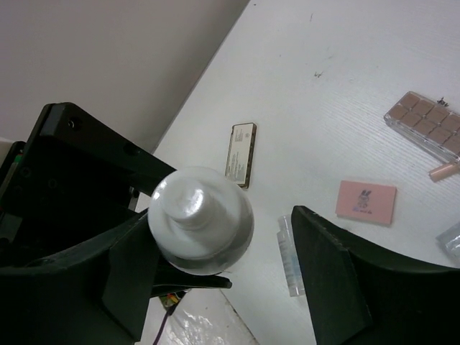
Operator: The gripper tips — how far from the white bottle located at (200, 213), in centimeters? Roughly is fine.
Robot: About 5 cm from the white bottle located at (200, 213).
